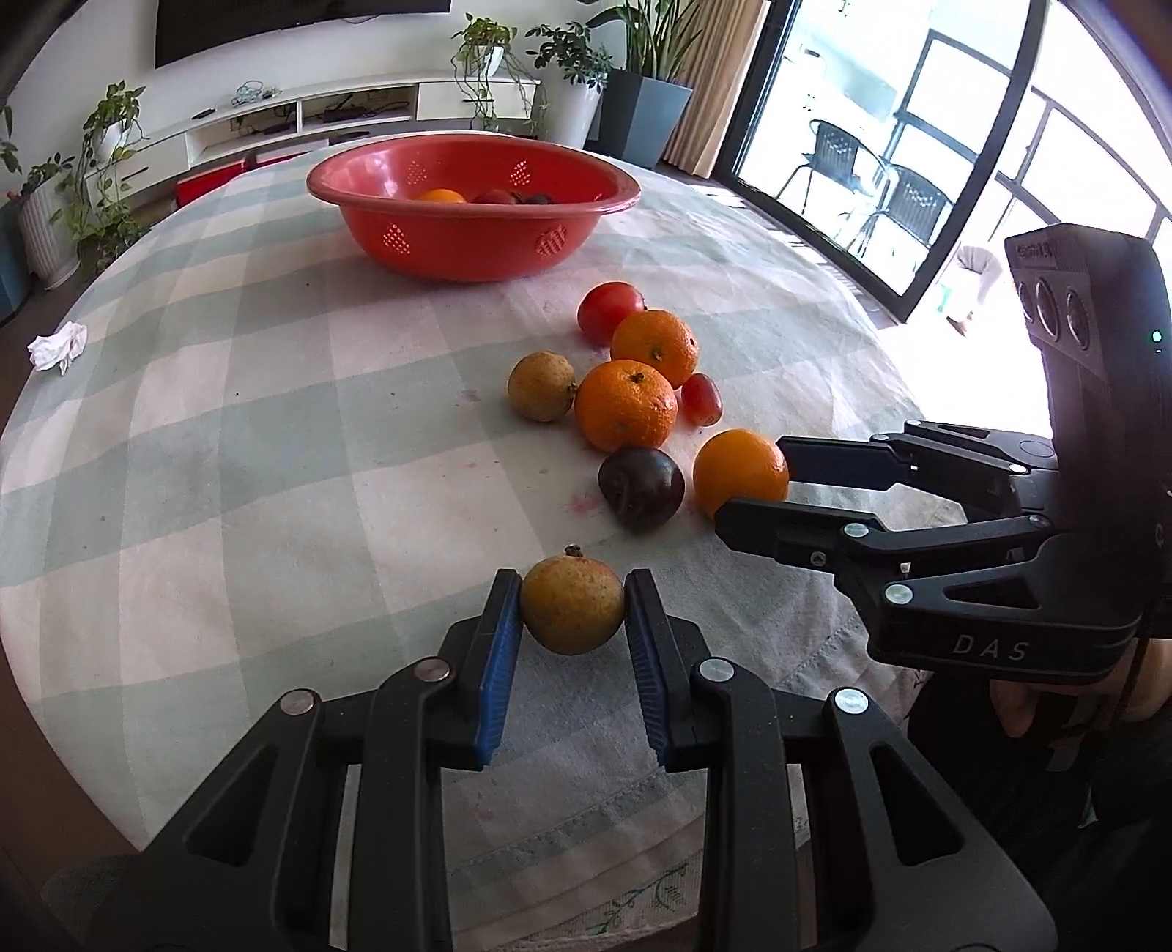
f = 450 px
> Determine whether the small brown fruit at <573, 605> is narrower than 10 mm. Reply YES or NO.
NO
> What's the range from the camera to the small brown fruit at <573, 605>? In mm, please. A rough figure will do. Leave out the unit.
104
